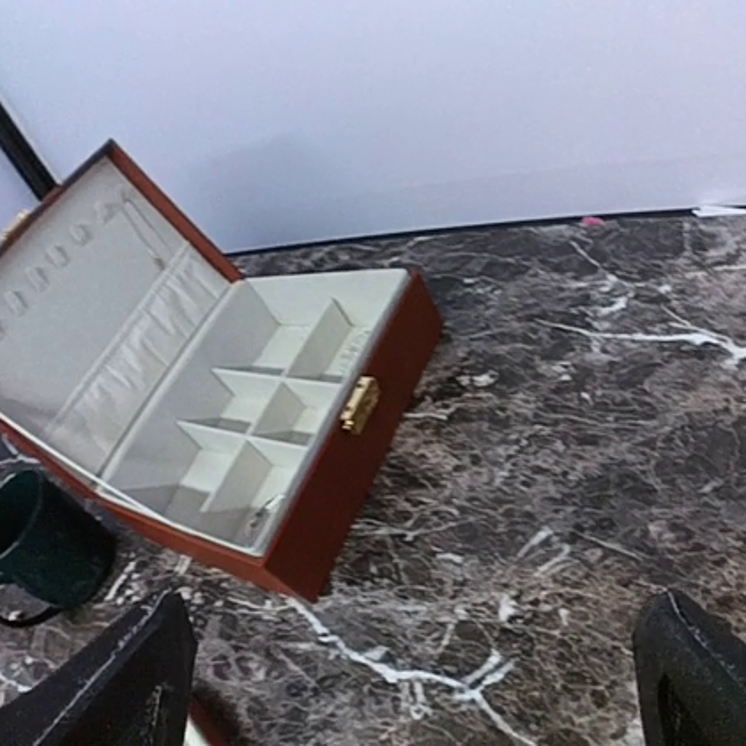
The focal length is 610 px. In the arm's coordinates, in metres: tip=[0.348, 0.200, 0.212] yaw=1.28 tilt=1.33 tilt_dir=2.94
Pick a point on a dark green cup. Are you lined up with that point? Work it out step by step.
Dark green cup: pixel (45, 547)
Going straight down, the gripper lands: below the picture
Offset right in the picture ≈ -0.334 m
Offset up in the picture ≈ 0.130 m
Picture right, in the arm's axes = (cos(yaw), sin(yaw)) = (cos(1.28), sin(1.28)) = (0.287, 0.958)
Picture up, in the arm's axes = (-sin(yaw), cos(yaw)) = (-0.958, 0.287)
Move = offset right × picture right + offset up × picture up = -0.334 × (0.287, 0.958) + 0.130 × (-0.958, 0.287) = (-0.220, -0.283) m
New position = tip + move = (0.348, 0.200) + (-0.220, -0.283) = (0.128, -0.083) m
Length of the move = √((-0.220)² + (-0.283)²) = 0.358 m
Lined up (within 0.02 m)? 0.358 ≥ 0.02, so no
